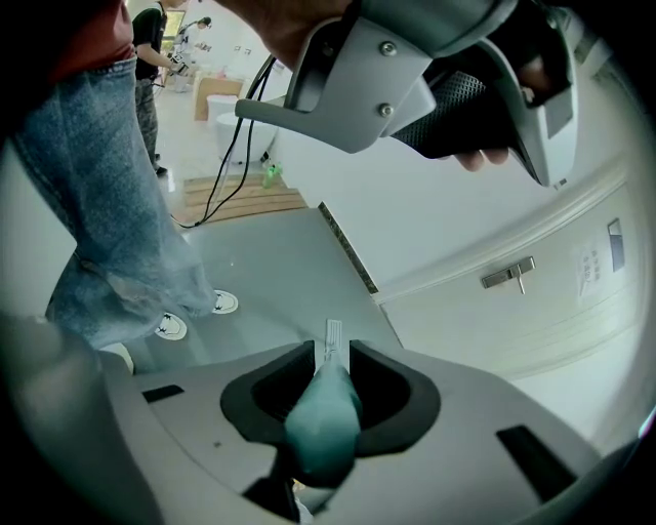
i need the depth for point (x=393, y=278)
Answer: 125.5 centimetres
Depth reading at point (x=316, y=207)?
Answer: 156.7 centimetres
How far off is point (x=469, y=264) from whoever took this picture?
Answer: 79.3 centimetres
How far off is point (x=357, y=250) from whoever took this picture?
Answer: 141.5 centimetres
